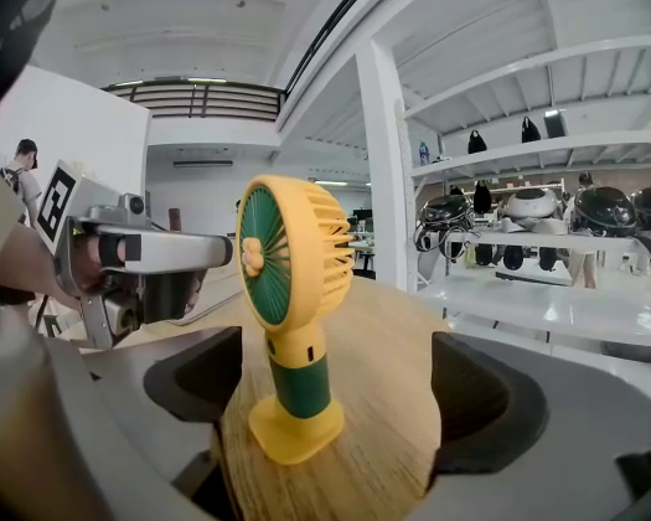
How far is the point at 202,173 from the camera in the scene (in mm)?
3393

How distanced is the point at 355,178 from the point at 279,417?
18.995ft

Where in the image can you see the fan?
(290, 303)

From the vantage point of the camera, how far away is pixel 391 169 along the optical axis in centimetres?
109.2

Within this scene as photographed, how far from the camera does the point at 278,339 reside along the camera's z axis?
0.09 m

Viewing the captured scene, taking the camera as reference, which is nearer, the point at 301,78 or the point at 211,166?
the point at 301,78

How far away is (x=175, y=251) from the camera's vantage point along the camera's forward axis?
4.61 inches

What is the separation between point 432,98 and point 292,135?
2.49m

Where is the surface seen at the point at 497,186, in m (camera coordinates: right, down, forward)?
(4.487, -1.827, 3.642)

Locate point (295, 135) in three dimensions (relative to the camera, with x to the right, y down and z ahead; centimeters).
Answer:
(-50.5, -205.7, 273.5)

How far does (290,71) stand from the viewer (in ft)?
11.09

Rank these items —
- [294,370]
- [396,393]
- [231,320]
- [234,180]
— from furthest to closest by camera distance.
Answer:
[234,180], [231,320], [396,393], [294,370]

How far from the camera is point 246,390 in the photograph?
0.14m

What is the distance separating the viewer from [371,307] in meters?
0.28

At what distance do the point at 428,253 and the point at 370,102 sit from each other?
1266mm

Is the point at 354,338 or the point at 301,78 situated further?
the point at 301,78

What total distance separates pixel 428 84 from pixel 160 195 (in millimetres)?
5030

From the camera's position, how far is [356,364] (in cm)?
16.5
